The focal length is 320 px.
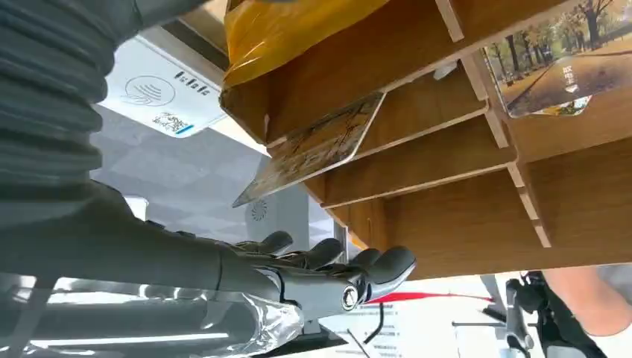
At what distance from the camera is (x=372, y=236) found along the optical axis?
0.215m

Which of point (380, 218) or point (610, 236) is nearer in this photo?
point (610, 236)

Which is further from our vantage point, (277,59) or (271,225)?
(271,225)

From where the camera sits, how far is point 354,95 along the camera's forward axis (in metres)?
0.129

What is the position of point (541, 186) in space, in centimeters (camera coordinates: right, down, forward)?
(12.4, 0.3, 17.7)

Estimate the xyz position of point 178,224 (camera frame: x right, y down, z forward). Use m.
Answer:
(-1.423, 0.442, 3.309)

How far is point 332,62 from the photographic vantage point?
144 mm

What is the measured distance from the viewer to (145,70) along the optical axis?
0.179m

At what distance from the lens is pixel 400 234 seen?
0.225 m

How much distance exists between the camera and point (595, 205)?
0.159 metres

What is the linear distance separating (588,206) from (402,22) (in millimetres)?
133

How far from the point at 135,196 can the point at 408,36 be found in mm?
2836

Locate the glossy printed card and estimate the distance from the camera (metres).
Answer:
(316, 145), 0.119 metres

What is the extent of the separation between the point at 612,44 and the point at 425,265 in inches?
5.67

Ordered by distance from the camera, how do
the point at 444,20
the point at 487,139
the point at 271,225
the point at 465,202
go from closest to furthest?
the point at 444,20, the point at 487,139, the point at 465,202, the point at 271,225

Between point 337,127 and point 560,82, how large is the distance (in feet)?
0.350

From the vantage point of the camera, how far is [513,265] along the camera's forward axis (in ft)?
0.568

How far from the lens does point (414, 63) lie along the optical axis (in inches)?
4.48
